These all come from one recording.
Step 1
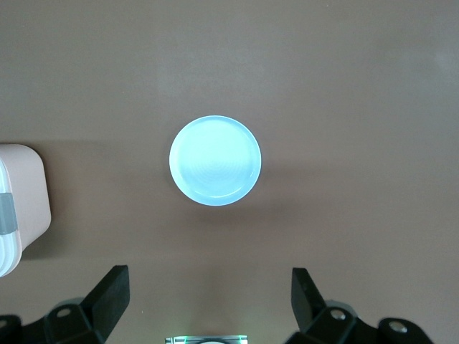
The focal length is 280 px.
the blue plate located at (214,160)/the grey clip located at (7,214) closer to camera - The grey clip.
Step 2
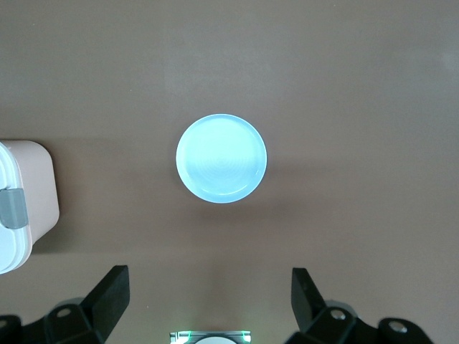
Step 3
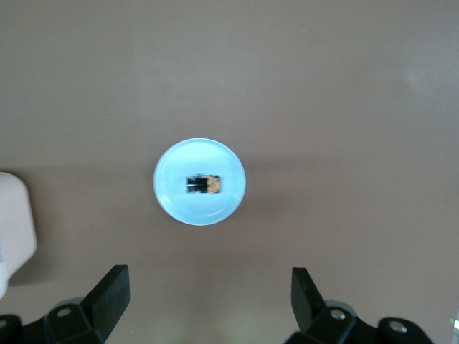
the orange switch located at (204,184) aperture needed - 3.7 centimeters.
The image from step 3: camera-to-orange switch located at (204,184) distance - 56.6 centimeters.
